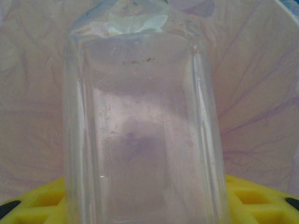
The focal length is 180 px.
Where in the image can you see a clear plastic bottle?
(140, 117)

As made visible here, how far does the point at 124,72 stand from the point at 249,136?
0.160m

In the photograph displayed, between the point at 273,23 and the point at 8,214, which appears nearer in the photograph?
the point at 8,214

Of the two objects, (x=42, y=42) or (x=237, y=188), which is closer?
(x=237, y=188)

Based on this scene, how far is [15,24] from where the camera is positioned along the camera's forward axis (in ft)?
0.521

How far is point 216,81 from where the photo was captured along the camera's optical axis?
0.737 feet

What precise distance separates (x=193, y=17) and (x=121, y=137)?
0.180 meters

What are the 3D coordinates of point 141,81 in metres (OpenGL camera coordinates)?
(-0.004, 0.013, -0.080)

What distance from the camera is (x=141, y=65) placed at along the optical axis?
0.268 feet

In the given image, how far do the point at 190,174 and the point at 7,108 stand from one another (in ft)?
0.602

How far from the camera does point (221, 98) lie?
0.225 metres

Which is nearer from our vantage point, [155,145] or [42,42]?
[155,145]

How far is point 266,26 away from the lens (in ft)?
0.501

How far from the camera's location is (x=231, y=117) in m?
0.213

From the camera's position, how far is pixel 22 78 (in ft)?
0.606

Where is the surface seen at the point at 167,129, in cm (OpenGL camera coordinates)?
(0.7, -0.7, -7.4)

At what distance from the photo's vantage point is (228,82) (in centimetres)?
20.8
